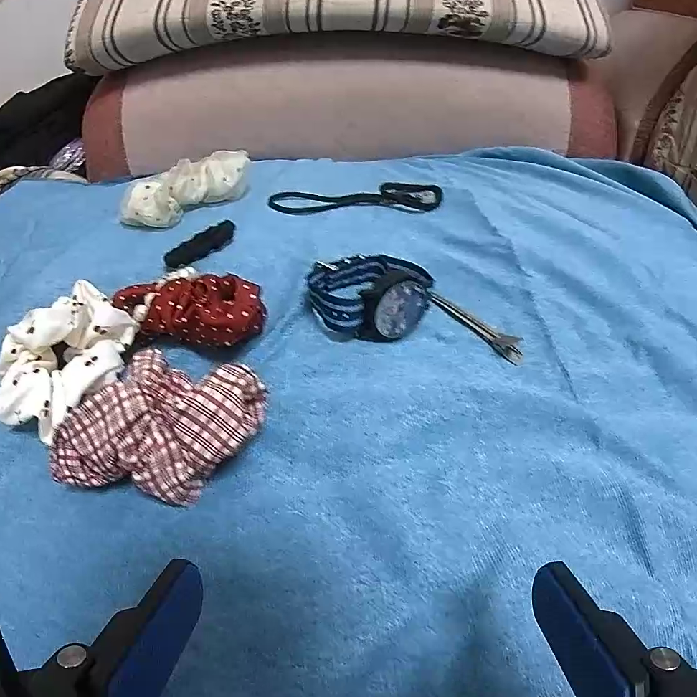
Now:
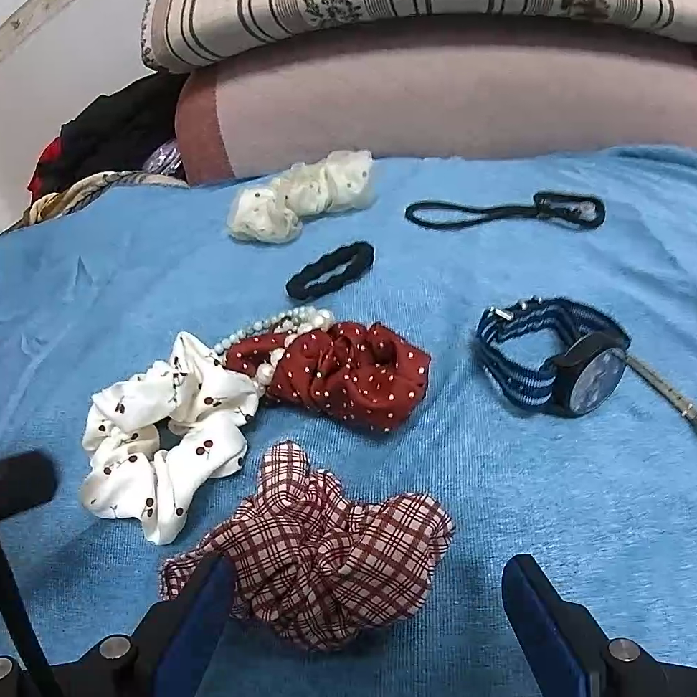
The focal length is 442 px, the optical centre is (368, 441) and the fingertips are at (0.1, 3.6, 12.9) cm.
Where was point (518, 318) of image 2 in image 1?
[342, 270]
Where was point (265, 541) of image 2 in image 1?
[128, 395]
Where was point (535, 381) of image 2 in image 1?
[346, 307]
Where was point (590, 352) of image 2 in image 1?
[388, 283]
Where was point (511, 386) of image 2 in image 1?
[329, 314]
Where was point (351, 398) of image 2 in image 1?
[201, 321]
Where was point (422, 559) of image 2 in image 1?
[236, 402]
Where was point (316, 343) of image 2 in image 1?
[180, 287]
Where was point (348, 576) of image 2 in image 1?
[183, 411]
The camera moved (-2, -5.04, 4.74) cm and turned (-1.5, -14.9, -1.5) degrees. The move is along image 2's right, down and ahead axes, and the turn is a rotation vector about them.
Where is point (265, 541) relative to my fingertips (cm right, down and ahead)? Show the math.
Match in image 1: (128, 395)
Lens distortion: large, but it mostly cancels out here
With the camera's turn undone = (128, 395) rotated by (1.5, 14.9, 1.5) degrees = (262, 384)
Disparity in y = 384 - 541 = -157 px
Pixels from centre = 384 - 441 = -57 px
Depth = (focal length · move down - pixels from centre · move ahead) / disparity = (442 · (-5.04) - (-57) · 4.74) / (-157) = (-2227.68 - (-270.18)) / (-157) = -1957.5 / (-157) = 12.5 cm
Right of the camera = (x - centre x) · depth / focal length = (265 - 368) · 12.5 / 442 = -2.9 cm
Down from the camera = (y - centre y) · depth / focal length = (541 - 441) · 12.5 / 442 = 2.8 cm
Offset = (right, down, depth) - fingertips = (-2.9, 2.8, 12.5) - (0.1, 3.6, 12.9) = (-3.0, -0.8, -0.4) cm
Between the fingers? maybe
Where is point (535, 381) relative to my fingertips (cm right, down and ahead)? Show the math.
Match in image 1: (346, 307)
Lens distortion: small
With the camera's turn undone = (346, 307) rotated by (1.5, 14.9, 1.5) degrees = (466, 292)
Disparity in y = 292 - 381 = -89 px
Pixels from centre = 292 - 441 = -149 px
Depth = (focal length · move down - pixels from centre · move ahead) / disparity = (442 · (-5.04) - (-149) · 4.74) / (-89) = (-2227.68 - (-706.26)) / (-89) = -1521.42 / (-89) = 17.1 cm
Right of the camera ≈ 6.9 cm
Down from the camera ≈ -2.5 cm
Offset = (right, down, depth) - fingertips = (6.9, -2.5, 17.1) - (0.1, 3.6, 12.9) = (6.8, -6.1, 4.2) cm
Between the fingers? no
